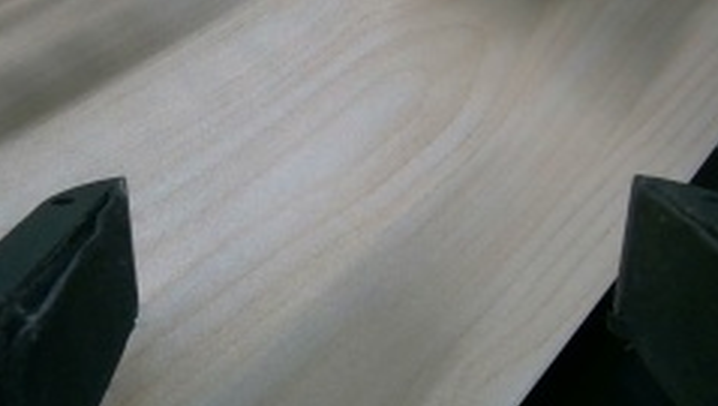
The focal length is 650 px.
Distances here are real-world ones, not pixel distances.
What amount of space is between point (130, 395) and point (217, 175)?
44mm

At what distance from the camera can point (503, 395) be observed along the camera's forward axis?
0.418ft

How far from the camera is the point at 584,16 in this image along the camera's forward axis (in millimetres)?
179

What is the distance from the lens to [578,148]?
0.520 feet

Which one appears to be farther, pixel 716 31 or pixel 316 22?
pixel 716 31

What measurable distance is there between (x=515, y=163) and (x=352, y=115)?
1.54 inches

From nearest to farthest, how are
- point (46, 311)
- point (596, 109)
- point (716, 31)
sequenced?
point (46, 311)
point (596, 109)
point (716, 31)

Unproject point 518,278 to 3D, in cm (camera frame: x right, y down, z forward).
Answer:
(3.3, 1.5, 13.9)

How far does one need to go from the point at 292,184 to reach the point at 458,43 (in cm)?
6.0

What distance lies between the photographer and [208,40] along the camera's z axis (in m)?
0.14

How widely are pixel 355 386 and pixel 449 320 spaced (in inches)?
0.92

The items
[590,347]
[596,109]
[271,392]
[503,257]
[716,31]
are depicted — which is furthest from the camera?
[590,347]

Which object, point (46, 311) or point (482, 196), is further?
point (482, 196)

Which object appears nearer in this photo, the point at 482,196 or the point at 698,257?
the point at 698,257

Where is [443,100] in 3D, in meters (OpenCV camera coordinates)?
(0.020, -0.024, 0.154)

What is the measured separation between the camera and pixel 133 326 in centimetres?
11.4

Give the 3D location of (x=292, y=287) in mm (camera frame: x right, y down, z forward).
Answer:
(-13, 16, 125)

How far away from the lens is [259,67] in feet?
0.47

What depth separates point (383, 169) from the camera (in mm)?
142

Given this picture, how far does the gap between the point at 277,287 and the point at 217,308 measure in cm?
1.2

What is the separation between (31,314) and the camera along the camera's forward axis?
2.57 inches

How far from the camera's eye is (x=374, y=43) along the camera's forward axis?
15.6 cm
